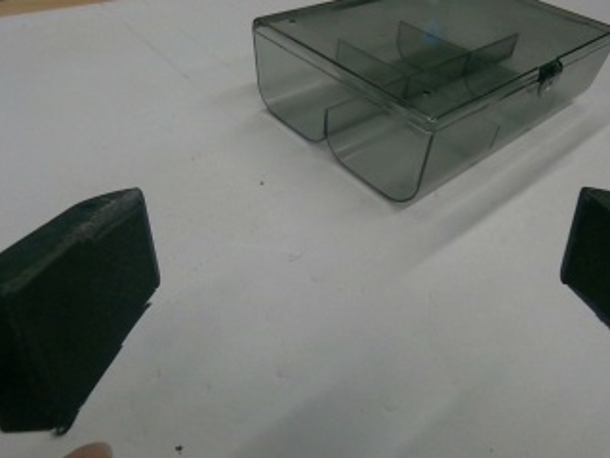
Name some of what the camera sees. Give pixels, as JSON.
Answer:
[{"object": "lid", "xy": [431, 71]}]

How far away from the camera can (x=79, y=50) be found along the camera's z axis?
0.296 meters

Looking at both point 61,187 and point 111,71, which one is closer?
point 61,187

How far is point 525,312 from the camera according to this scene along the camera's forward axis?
154mm

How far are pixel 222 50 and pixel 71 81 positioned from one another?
0.326ft

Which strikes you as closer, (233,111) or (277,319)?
(277,319)

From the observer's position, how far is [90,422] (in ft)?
0.418

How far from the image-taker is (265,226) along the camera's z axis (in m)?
0.184

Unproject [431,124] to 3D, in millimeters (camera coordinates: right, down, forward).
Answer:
(51, -41, 161)

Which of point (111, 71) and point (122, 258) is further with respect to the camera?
point (111, 71)

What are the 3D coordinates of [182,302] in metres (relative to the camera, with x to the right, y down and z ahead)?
(-0.045, 0.027, 0.157)

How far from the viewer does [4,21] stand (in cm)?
32.3

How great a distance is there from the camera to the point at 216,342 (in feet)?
0.478

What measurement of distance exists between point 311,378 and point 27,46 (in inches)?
11.94

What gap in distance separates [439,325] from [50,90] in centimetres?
25.7

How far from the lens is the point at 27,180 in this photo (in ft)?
0.664

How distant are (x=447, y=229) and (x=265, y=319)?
0.091 metres

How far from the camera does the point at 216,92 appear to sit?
26.3cm
